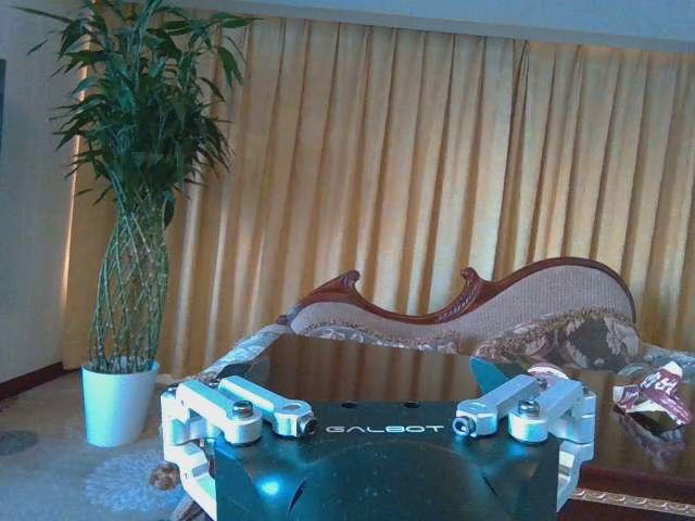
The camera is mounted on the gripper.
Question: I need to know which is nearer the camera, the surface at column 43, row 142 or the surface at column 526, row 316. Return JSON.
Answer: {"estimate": "surface at column 526, row 316"}

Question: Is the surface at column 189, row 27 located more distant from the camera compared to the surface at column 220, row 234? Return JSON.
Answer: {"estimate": false}

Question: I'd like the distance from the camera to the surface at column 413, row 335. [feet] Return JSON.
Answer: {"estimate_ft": 6.4}

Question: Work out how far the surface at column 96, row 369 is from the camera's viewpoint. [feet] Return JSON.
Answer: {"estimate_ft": 6.4}

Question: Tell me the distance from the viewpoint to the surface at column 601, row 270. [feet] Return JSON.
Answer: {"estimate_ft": 6.6}

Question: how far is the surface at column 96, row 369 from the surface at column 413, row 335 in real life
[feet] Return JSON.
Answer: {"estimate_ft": 4.8}

